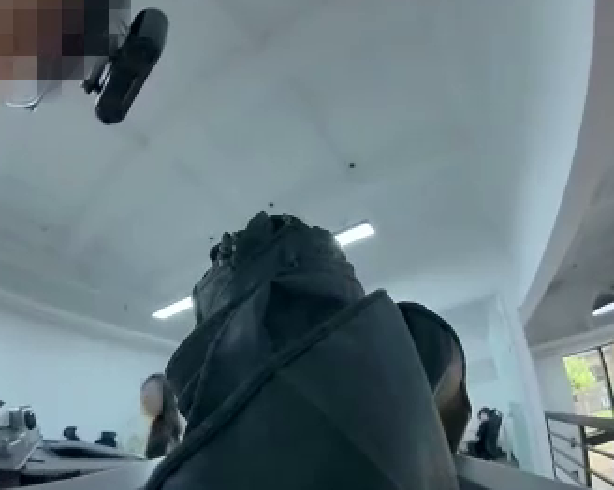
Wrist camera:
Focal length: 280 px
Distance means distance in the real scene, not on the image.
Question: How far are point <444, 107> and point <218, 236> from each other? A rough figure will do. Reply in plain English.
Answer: Just about 3.2 m.

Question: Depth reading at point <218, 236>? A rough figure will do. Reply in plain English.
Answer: Roughly 4.1 m from the viewpoint.

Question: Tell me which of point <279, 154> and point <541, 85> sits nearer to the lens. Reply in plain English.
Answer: Point <541, 85> is the nearer one.

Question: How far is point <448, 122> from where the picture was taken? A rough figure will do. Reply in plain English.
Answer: Looks like 2.6 m.

